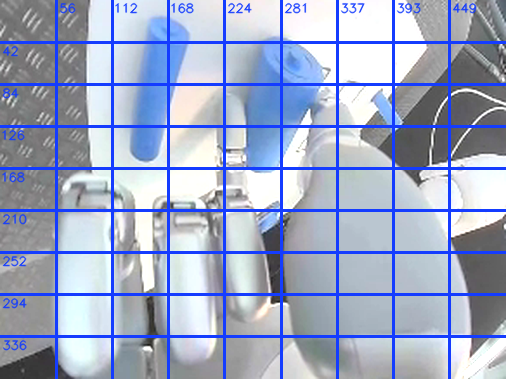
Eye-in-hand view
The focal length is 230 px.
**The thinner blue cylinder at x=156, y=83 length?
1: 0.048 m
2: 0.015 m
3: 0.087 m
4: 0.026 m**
1

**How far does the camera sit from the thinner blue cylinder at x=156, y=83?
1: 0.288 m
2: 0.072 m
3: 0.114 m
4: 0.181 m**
2

